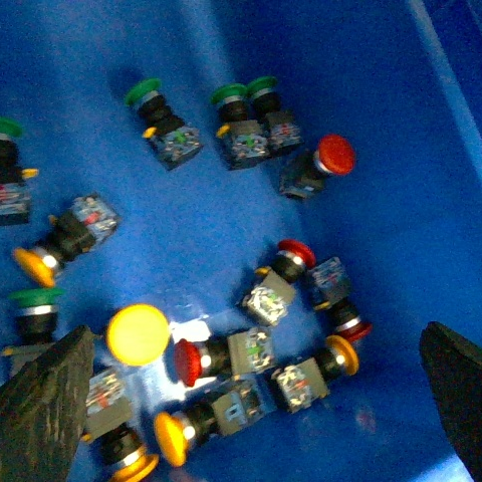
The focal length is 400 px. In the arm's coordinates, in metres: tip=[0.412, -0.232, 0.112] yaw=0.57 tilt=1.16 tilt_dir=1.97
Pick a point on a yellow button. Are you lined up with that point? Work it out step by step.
Yellow button: at (137, 334)
Going straight down, the gripper lands at: (100, 451)
Error right in the picture ~ 0.004 m
Error up in the picture ~ 0.063 m
Picture right, in the arm's axes = (cos(yaw), sin(yaw)) = (cos(0.57), sin(0.57)) = (0.842, 0.540)
Picture up, in the arm's axes = (-sin(yaw), cos(yaw)) = (-0.540, 0.842)
Move = error right * picture right + error up * picture up = 0.004 * (0.842, 0.540) + 0.063 * (-0.540, 0.842) = (-0.031, 0.055) m
Goal = tip + move = (0.412, -0.232) + (-0.031, 0.055) = (0.381, -0.177) m
Distance to move = sqrt((-0.031)**2 + 0.055**2) = 0.063 m
Lined up (within 0.02 m)? 0.063 >= 0.02, so no
